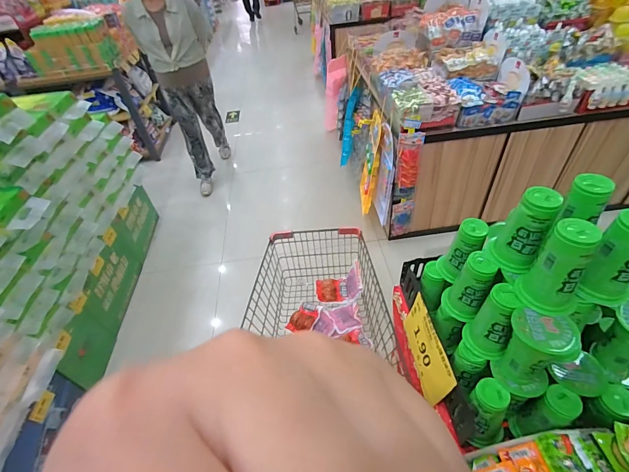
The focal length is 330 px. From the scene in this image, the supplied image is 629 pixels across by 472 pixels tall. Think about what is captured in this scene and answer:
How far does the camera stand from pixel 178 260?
2024mm

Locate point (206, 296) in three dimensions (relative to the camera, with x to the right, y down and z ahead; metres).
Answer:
(-0.594, 0.331, 1.824)

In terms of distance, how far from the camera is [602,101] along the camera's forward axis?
1.499 m

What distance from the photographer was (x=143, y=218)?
2.059 metres

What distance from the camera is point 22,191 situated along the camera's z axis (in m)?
1.165

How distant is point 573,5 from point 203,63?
207.2 centimetres

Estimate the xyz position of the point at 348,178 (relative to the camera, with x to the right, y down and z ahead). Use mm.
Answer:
(243, -409, 2348)

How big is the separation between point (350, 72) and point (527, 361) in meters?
2.252

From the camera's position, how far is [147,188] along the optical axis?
2385 millimetres

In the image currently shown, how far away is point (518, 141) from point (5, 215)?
2127 millimetres

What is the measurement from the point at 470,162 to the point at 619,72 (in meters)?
0.687

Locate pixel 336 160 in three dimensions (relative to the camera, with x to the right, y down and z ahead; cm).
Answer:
(17.2, -57.8, 255.8)

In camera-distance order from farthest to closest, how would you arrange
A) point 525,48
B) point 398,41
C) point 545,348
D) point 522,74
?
point 398,41 → point 525,48 → point 522,74 → point 545,348

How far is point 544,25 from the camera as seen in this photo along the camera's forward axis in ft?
5.429

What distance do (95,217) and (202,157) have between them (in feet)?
3.404

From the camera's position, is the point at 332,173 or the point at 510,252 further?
the point at 332,173

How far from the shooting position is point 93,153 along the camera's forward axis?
1631 mm

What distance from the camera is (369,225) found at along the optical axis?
6.836ft

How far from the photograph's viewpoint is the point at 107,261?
5.440ft

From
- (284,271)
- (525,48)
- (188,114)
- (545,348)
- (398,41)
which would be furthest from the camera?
(188,114)

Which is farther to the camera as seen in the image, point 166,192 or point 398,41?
point 166,192

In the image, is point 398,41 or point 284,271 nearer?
point 284,271

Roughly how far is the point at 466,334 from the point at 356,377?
651 mm
